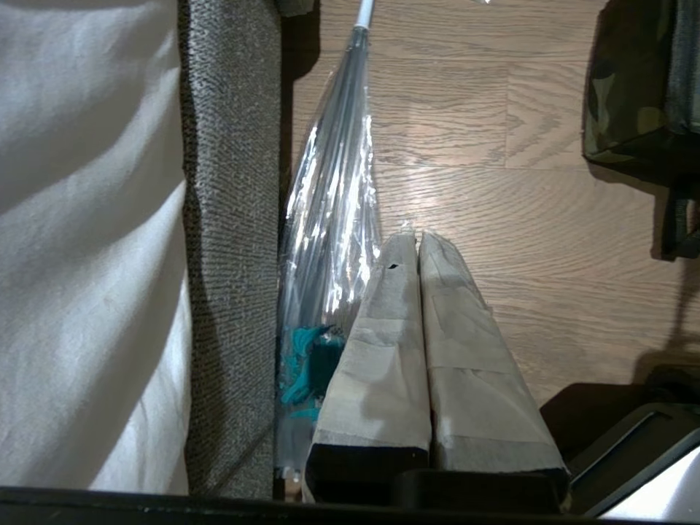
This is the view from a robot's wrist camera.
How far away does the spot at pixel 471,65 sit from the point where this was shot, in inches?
23.1 inches
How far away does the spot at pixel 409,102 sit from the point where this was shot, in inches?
23.4 inches
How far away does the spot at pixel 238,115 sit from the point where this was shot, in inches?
13.5 inches
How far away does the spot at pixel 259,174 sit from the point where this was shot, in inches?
15.9 inches
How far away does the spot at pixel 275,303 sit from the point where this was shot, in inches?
18.4 inches
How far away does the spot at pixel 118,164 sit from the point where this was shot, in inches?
8.0 inches
